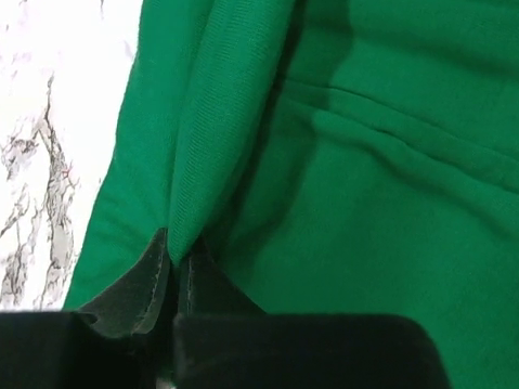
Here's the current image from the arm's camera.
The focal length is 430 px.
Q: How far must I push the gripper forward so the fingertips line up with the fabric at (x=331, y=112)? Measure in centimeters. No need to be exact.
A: 2
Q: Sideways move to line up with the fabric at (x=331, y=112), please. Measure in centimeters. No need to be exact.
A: 5 to the right
